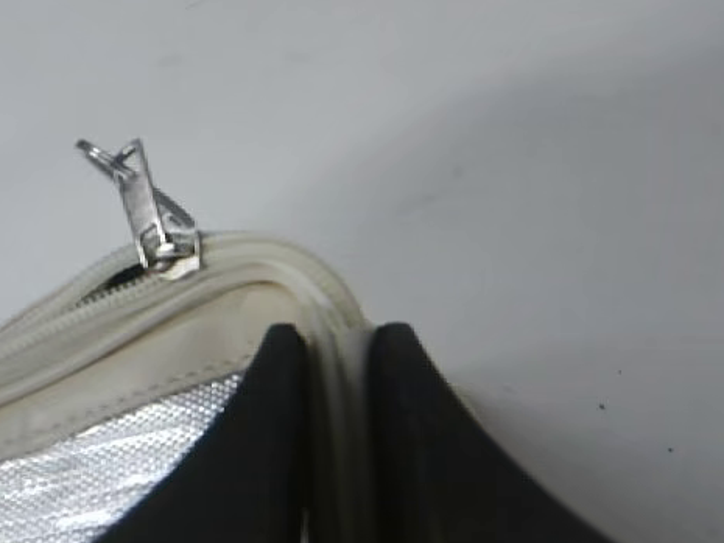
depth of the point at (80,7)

Approximately 0.366 metres.

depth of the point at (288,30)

Approximately 0.314 metres.

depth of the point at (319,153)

Approximately 0.287 metres.

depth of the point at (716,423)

Approximately 0.212 metres.

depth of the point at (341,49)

Approximately 0.301 metres.

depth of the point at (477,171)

Approximately 0.262 metres.

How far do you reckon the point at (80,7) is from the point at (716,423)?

Approximately 0.327 metres.

